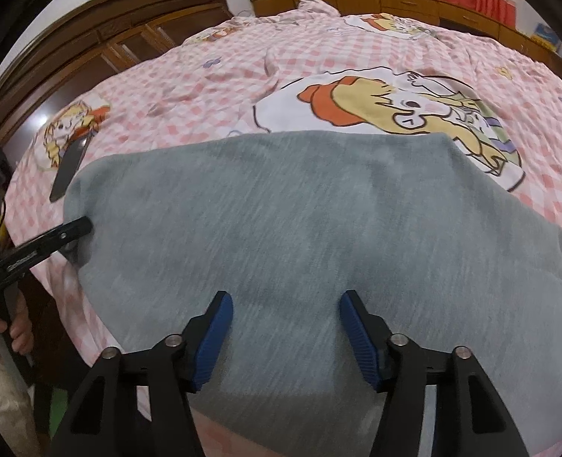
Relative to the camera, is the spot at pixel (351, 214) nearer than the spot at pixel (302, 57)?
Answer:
Yes
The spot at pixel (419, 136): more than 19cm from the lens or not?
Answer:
No
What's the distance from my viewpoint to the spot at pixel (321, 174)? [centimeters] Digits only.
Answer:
13.6
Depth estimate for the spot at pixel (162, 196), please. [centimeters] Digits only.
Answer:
15.8
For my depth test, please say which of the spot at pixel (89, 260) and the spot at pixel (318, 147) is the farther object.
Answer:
spot at pixel (89, 260)
